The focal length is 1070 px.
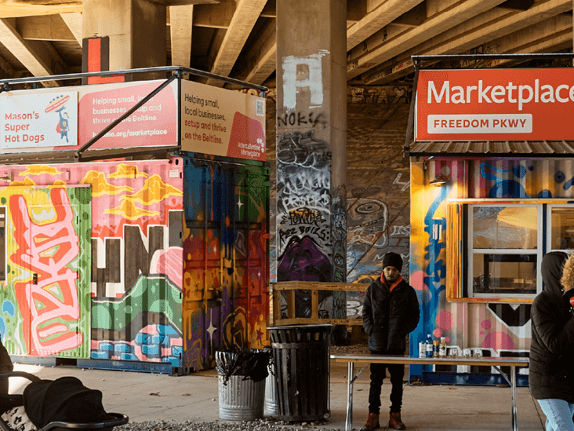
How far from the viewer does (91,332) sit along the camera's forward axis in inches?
602

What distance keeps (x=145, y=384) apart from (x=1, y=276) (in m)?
3.69

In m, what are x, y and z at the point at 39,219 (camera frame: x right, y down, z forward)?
(-3.67, 0.07, 15.58)

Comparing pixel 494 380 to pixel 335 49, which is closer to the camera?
pixel 494 380

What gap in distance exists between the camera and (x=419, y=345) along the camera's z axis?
550 inches

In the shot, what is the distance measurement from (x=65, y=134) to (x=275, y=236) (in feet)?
14.8

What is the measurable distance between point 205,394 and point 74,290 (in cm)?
336

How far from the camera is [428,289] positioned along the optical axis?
1384cm

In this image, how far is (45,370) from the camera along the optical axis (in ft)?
49.9

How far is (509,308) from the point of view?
13770 millimetres

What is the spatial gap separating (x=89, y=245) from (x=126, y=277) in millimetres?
753

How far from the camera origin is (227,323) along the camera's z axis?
16.1 meters

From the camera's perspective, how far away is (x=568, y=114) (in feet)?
46.7

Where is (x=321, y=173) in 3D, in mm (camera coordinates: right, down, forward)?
(589, -725, 18556)

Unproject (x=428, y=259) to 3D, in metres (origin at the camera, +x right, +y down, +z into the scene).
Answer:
(1.78, 0.54, 13.86)

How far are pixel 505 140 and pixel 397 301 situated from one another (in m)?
4.14

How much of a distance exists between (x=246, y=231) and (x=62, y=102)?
11.6 feet

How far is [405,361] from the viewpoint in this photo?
1030 centimetres

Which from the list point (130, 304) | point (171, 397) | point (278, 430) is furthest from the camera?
point (130, 304)

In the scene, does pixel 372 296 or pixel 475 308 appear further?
pixel 475 308

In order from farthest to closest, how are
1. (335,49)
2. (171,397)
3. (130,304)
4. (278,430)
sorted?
(335,49) > (130,304) > (171,397) > (278,430)

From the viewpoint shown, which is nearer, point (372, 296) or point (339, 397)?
point (372, 296)

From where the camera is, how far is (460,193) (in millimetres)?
13877
